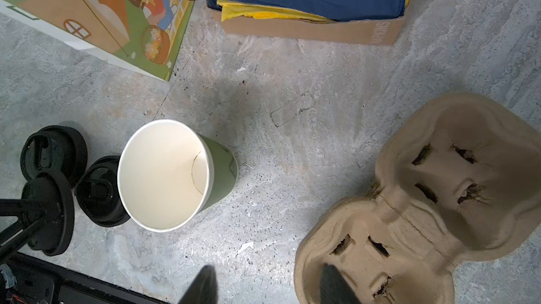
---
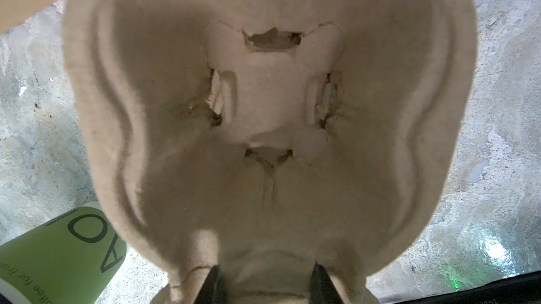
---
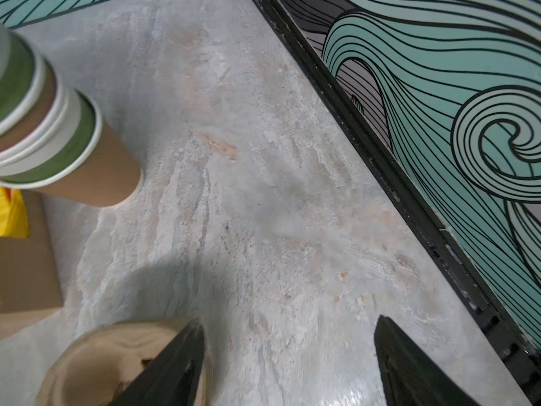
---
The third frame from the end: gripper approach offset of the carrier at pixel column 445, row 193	5 inches.
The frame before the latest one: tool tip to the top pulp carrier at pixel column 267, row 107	3 inches.
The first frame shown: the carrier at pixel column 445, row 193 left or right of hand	Right.
